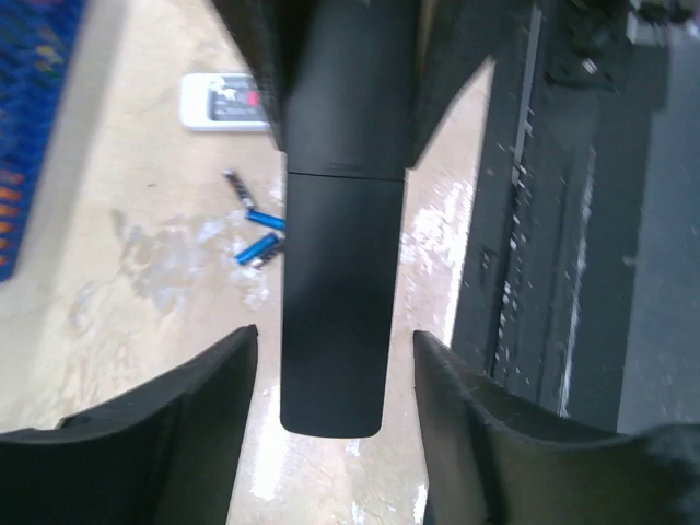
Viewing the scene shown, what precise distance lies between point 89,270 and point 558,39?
499 mm

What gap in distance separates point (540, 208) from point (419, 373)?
31.2cm

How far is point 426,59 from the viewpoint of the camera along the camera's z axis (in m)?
0.111

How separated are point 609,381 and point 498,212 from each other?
17.6cm

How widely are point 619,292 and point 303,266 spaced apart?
34.5 centimetres

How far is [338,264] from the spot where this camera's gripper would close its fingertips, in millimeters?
27

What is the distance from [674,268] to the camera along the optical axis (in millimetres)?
377

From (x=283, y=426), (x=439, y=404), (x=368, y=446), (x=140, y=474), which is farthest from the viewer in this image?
(x=368, y=446)

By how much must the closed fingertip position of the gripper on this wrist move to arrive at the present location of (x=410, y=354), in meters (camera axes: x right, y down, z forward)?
(0.056, 0.055, 0.234)

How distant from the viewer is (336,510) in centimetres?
36.9

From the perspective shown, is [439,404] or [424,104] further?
[424,104]

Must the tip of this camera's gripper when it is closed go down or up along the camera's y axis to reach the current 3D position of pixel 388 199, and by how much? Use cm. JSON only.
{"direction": "up", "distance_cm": 4.5}

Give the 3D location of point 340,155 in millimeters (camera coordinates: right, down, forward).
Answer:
(-5, -34, 130)

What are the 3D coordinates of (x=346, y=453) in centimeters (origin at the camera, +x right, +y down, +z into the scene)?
(-1.0, 16.5, 37.5)

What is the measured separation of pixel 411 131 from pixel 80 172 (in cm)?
40.5

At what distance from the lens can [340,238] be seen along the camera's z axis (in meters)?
0.137

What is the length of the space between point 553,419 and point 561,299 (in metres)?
0.336

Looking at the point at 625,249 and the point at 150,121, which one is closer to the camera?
the point at 625,249

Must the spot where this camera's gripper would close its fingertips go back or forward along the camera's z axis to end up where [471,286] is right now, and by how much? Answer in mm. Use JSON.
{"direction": "forward", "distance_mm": 240}

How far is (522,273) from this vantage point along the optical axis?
1.261ft

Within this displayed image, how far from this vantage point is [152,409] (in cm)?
7.8

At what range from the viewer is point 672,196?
38.4 centimetres

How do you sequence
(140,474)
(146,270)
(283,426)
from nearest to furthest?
(140,474), (283,426), (146,270)

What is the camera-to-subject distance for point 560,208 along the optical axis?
0.388 m

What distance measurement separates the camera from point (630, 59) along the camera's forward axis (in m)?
0.398

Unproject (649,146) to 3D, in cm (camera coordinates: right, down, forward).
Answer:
(27.0, -11.1, 39.0)
